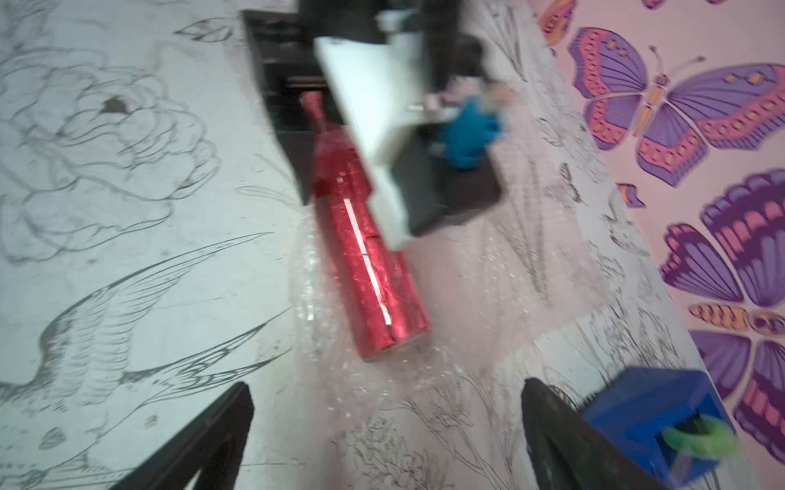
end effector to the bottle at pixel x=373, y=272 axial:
88 millimeters
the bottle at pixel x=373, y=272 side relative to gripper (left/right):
Left
